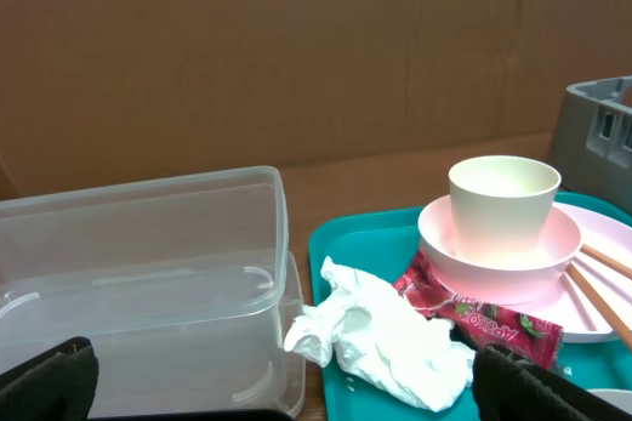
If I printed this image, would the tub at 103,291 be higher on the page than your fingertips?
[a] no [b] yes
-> b
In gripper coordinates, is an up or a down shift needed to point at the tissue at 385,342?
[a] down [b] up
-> a
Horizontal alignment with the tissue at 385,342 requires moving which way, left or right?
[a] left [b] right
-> b
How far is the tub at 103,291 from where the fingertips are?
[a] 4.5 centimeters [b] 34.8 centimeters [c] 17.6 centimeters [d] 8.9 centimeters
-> b
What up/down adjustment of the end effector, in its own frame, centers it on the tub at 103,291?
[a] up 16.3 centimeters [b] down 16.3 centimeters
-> b
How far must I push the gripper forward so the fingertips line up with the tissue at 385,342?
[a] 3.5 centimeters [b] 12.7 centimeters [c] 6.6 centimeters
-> b
